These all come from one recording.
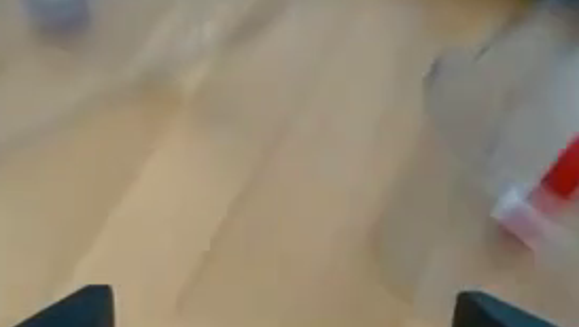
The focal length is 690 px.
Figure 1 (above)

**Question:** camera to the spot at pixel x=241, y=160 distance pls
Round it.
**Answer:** ~34 centimetres

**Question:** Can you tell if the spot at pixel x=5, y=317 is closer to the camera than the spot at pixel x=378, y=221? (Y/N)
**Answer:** Y

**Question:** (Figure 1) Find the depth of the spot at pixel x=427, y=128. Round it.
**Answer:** ~38 centimetres

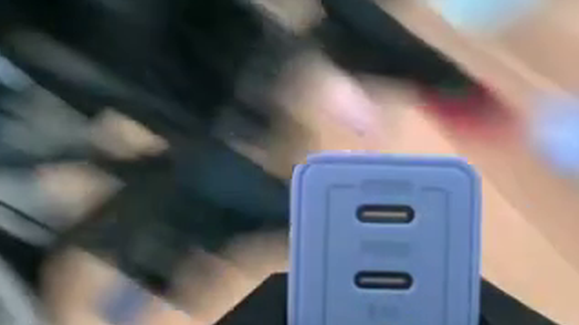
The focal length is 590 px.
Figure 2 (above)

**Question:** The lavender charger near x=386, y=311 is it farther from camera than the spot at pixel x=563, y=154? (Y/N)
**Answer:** N

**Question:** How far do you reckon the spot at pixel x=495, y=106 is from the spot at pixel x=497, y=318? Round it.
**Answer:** ~46 centimetres

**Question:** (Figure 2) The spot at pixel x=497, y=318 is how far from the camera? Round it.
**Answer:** ~8 centimetres

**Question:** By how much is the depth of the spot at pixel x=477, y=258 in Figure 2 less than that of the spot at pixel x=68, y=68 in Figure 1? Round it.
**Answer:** 27 centimetres

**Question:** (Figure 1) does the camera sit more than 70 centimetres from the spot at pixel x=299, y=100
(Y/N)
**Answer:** N

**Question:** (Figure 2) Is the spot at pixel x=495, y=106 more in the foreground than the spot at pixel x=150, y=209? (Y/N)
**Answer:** N

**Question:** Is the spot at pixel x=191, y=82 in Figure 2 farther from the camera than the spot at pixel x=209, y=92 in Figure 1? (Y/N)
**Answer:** N

